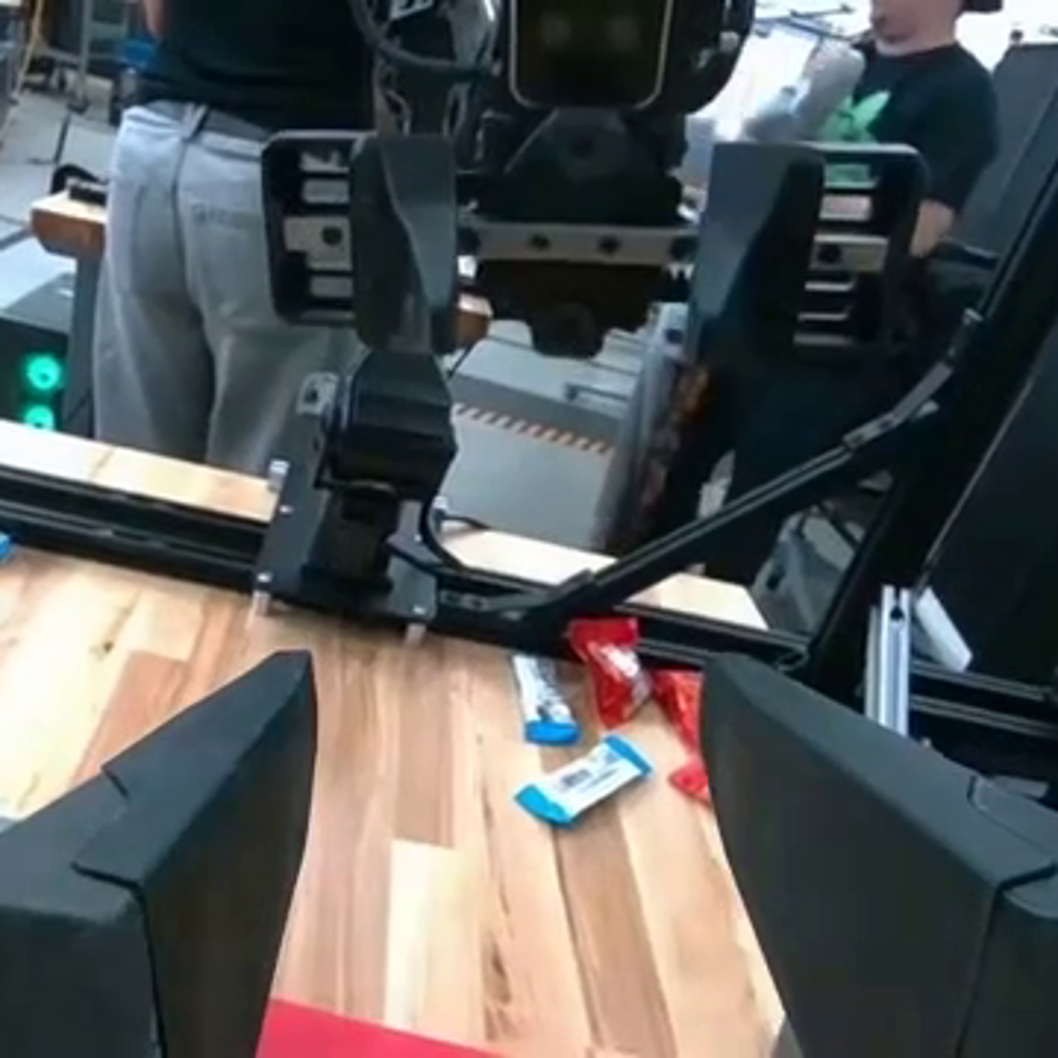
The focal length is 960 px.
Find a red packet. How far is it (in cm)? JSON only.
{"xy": [598, 636], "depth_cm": 65.8}
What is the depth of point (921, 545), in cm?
63.5
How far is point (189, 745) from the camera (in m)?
0.080
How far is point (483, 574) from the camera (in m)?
0.712
